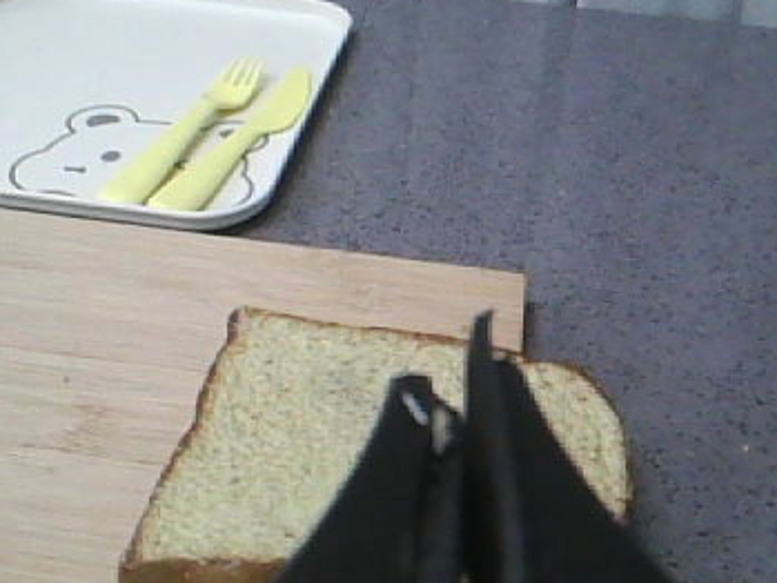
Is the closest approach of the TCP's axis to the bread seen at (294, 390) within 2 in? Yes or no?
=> no
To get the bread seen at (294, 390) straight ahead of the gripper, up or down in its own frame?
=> down
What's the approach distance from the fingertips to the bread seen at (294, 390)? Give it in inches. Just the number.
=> 8.7
